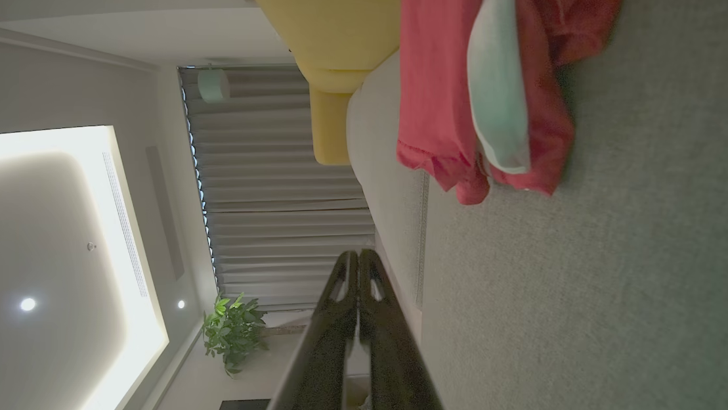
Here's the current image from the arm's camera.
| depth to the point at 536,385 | 17 cm |
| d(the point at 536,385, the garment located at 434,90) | 17 cm |
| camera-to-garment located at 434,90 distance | 19 cm |
